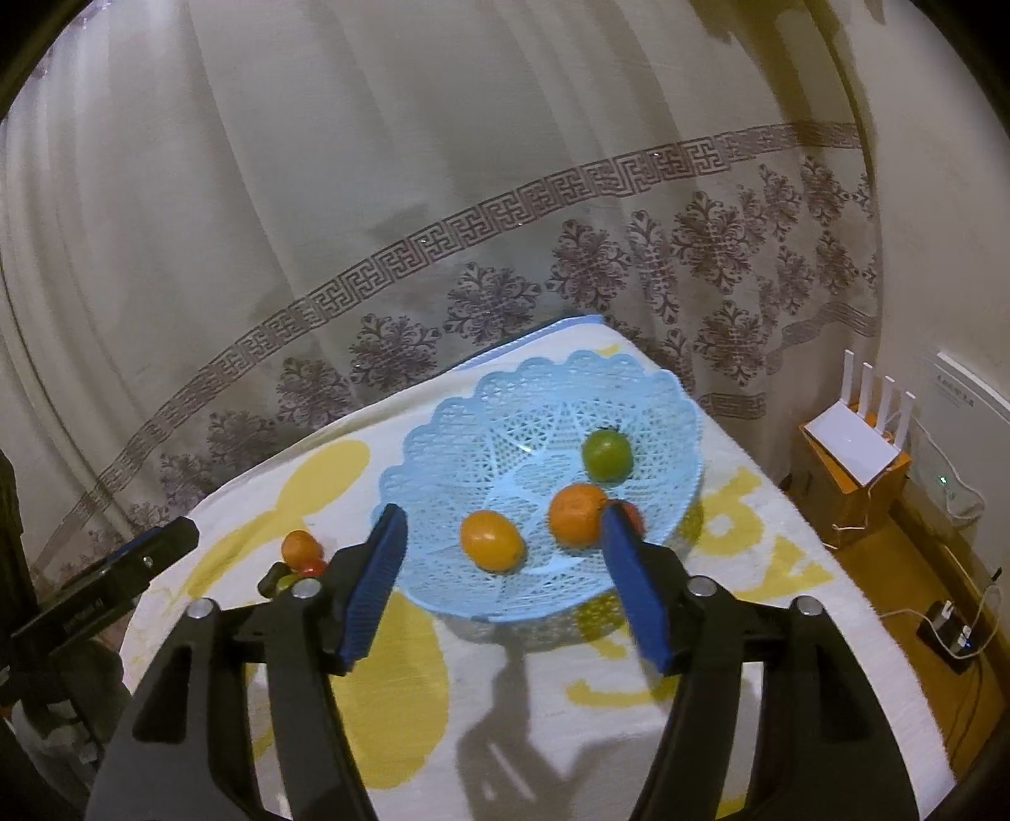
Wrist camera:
1. Find the true width of the green tomato. (in m)
0.034 m
2. Please tell me the depth of the green tomato as seen from the camera. (in m)
0.238 m
